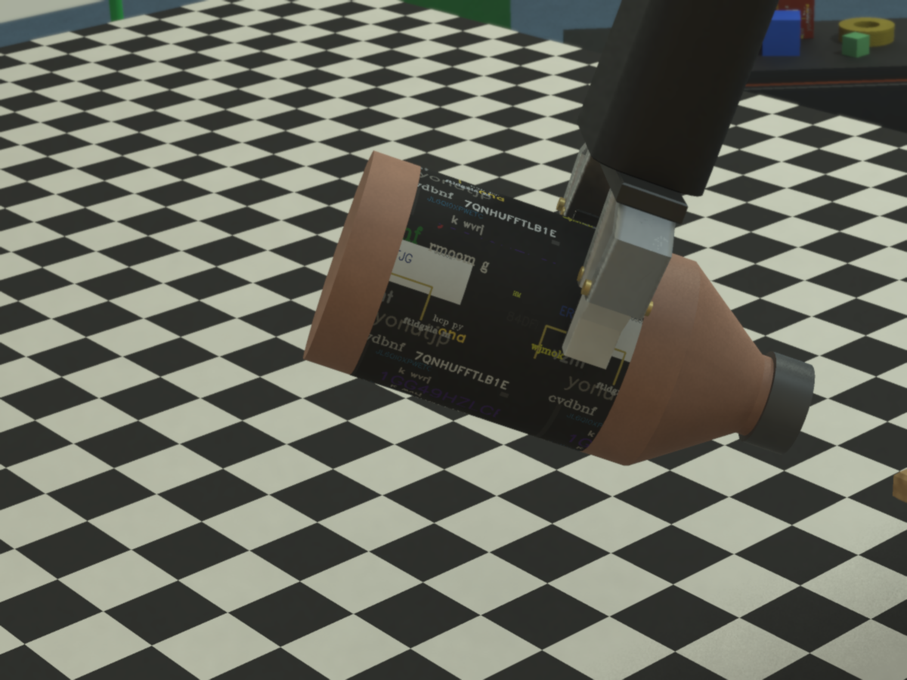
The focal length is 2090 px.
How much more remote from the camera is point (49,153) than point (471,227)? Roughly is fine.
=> 23 inches.
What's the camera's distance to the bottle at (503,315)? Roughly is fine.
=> 24 inches.
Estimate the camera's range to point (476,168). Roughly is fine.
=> 45 inches.
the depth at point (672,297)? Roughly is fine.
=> 25 inches.
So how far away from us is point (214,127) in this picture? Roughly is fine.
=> 49 inches.
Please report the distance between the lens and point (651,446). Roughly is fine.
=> 25 inches.
